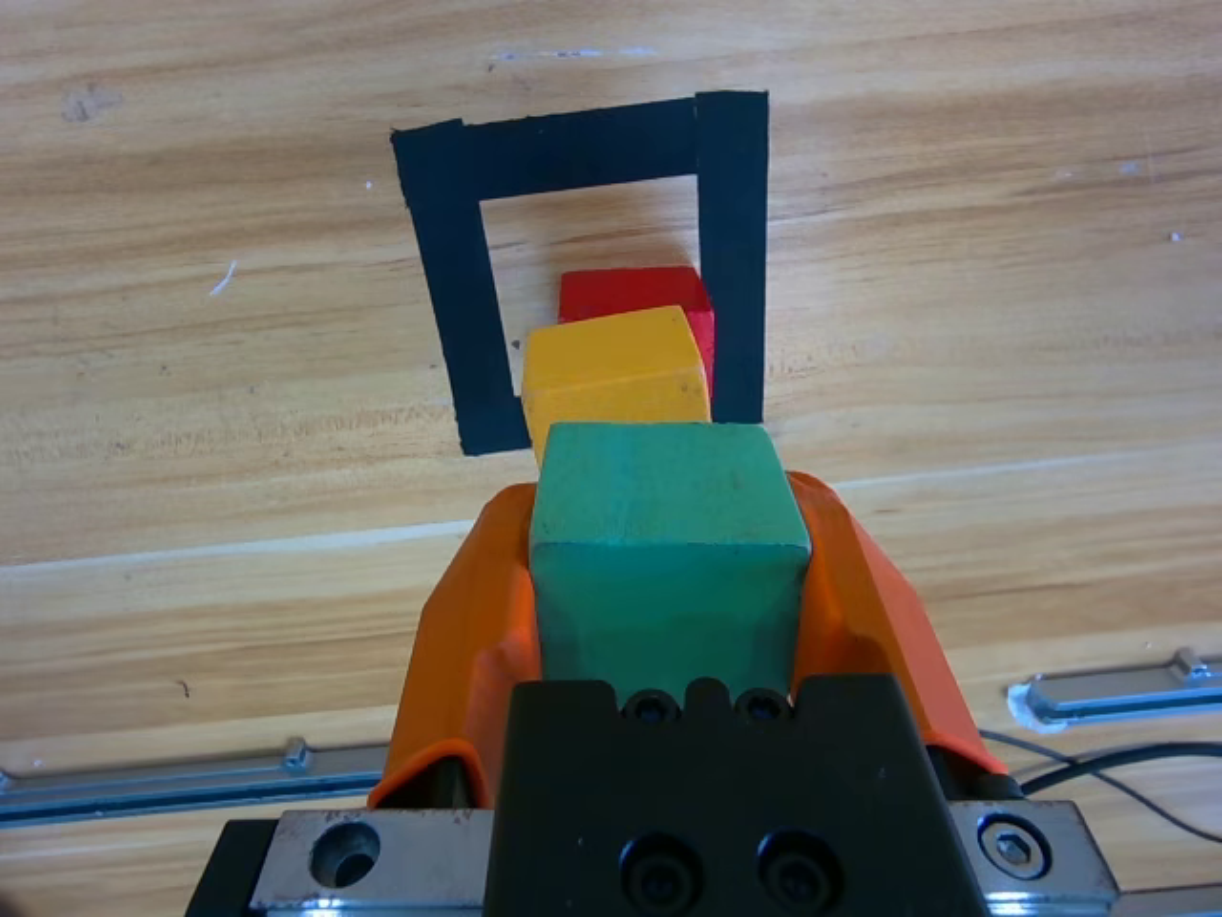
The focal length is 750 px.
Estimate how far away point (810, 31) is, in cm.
19.4
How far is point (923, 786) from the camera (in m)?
0.066
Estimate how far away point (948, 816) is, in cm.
6.3
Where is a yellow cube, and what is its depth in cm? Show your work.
Location: (631, 367)
Edges: (523, 399), (699, 356)
Span in pixels = sqrt((699 - 523)^2 + (399 - 356)^2) = 181 px
True span: about 3.9 cm
Distance = focal length * true span / span in pixels = 750 * 3.9 / 181 = 16.2 cm
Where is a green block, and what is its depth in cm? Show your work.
Location: (669, 530)
Edges: (529, 563), (808, 563)
Span in pixels = 808 - 529 = 279 px
True span: about 4.0 cm
Distance = focal length * true span / span in pixels = 750 * 4.0 / 279 = 10.8 cm
